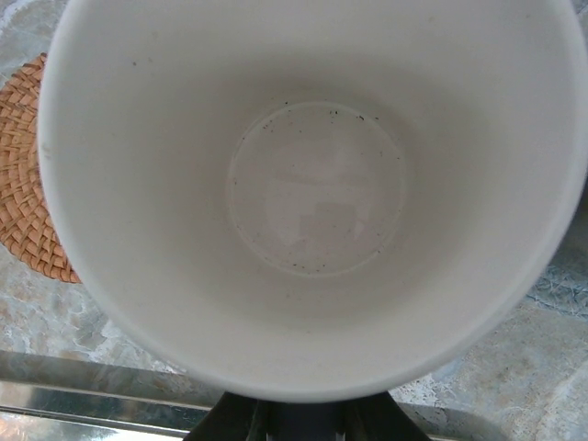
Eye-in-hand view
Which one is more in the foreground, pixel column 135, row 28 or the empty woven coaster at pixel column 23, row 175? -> Pixel column 135, row 28.
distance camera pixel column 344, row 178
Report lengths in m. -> ~0.140 m.
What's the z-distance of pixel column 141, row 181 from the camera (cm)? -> ~7.9 cm.
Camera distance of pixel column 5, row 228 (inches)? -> ~6.4 in.
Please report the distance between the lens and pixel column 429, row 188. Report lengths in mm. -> ~111 mm.
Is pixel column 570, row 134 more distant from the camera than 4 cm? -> Yes.
